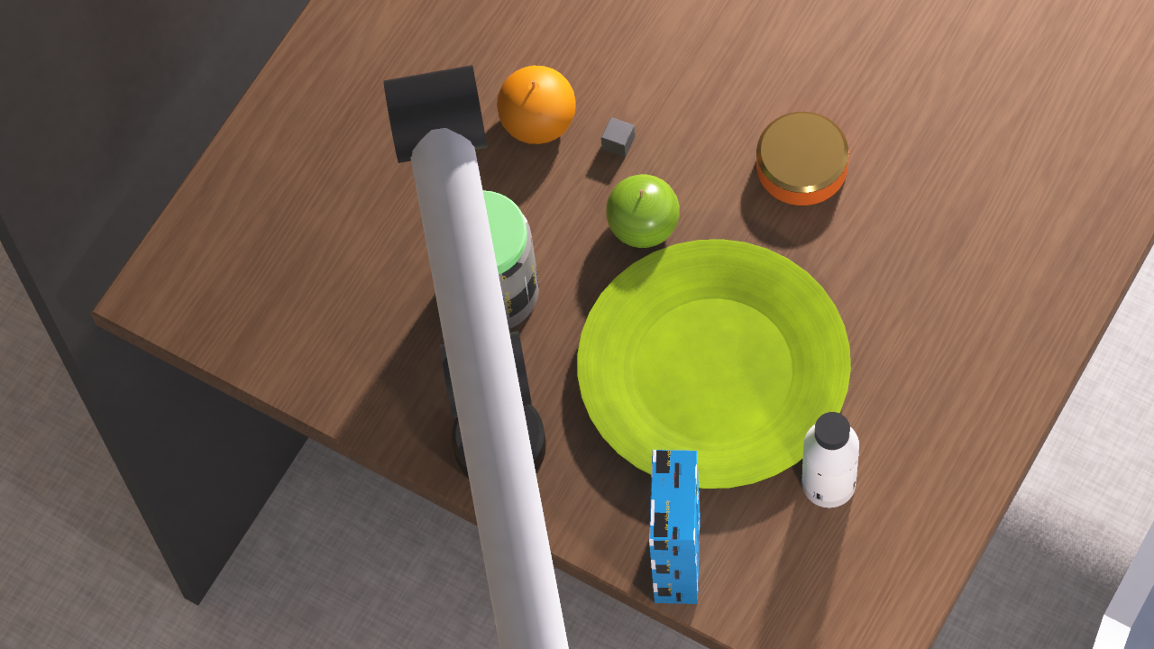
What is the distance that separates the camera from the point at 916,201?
274.2 centimetres

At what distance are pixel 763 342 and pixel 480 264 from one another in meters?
0.561

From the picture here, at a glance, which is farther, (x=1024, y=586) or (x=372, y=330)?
(x=1024, y=586)

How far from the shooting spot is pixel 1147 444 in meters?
3.540

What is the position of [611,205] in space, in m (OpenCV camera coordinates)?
(0.032, -0.108, 2.701)

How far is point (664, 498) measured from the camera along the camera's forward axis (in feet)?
8.081

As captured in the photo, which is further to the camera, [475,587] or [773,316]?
[475,587]

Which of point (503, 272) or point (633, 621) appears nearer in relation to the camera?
point (503, 272)

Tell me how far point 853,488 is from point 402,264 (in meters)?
0.472

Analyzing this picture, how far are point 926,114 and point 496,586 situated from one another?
84.9cm

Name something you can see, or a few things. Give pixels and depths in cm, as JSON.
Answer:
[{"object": "plate", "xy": [713, 360], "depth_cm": 268.1}, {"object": "cube", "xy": [618, 137], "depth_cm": 276.0}]

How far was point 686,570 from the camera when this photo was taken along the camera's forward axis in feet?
8.237

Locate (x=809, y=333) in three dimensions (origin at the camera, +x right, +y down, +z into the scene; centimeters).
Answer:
(21.0, 0.8, 267.9)

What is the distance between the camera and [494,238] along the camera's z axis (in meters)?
2.608

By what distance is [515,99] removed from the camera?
2.738m

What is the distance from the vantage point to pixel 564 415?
8.761 ft

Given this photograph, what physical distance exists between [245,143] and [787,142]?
0.514m

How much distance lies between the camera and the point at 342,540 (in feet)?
11.626
